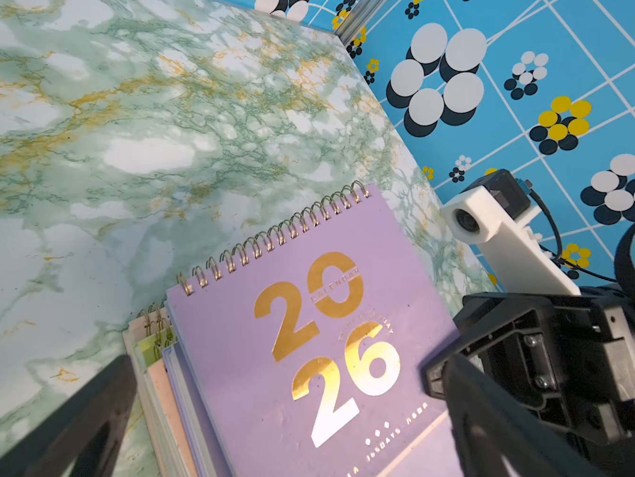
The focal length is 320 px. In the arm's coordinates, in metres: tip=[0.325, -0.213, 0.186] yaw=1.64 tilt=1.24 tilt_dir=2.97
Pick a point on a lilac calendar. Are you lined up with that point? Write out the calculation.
Lilac calendar: at (311, 330)
Going straight down, the gripper lands at: (127, 426)
Offset right in the image: about 0.063 m
Offset up in the image: about 0.039 m
Image right, in the arm's axes = (cos(yaw), sin(yaw)) = (cos(1.64), sin(1.64)) = (-0.069, 0.998)
Image up, in the arm's axes = (-sin(yaw), cos(yaw)) = (-0.998, -0.069)
Move = offset right * image right + offset up * image up = 0.063 * (-0.069, 0.998) + 0.039 * (-0.998, -0.069) = (-0.043, 0.060) m
Target = tip + move = (0.325, -0.213) + (-0.043, 0.060) = (0.282, -0.153) m
Distance to move = sqrt((-0.043)^2 + 0.060^2) = 0.074 m
Lined up (within 0.02 m)? 0.074 >= 0.02, so no
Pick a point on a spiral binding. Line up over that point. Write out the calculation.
Spiral binding: at (298, 222)
Going straight down, the gripper lands at: (127, 426)
Offset right in the image: about 0.045 m
Offset up in the image: about 0.094 m
Image right, in the arm's axes = (cos(yaw), sin(yaw)) = (cos(1.64), sin(1.64)) = (-0.069, 0.998)
Image up, in the arm's axes = (-sin(yaw), cos(yaw)) = (-0.998, -0.069)
Move = offset right * image right + offset up * image up = 0.045 * (-0.069, 0.998) + 0.094 * (-0.998, -0.069) = (-0.097, 0.038) m
Target = tip + move = (0.325, -0.213) + (-0.097, 0.038) = (0.228, -0.175) m
Distance to move = sqrt((-0.097)^2 + 0.038^2) = 0.104 m
Lined up already (within 0.02 m)? 0.104 >= 0.02, so no
